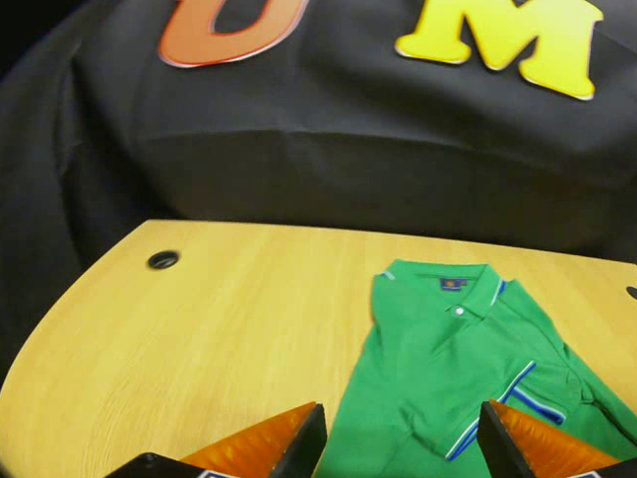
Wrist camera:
depth of the spot at pixel (x=559, y=453)
I need it in centimeters. A rough figure will do. Answer in JSON.
Answer:
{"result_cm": 6}
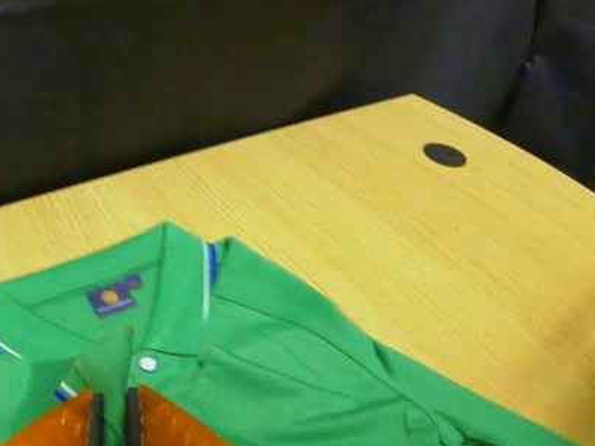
depth of the spot at pixel (x=58, y=440)
I need it in centimeters. A rough figure will do. Answer in JSON.
Answer:
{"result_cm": 10}
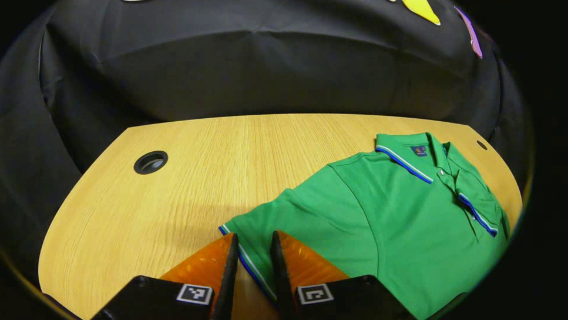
depth of the spot at pixel (x=328, y=245)
I need it in centimeters. A rough figure will do. Answer in JSON.
Answer:
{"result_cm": 14}
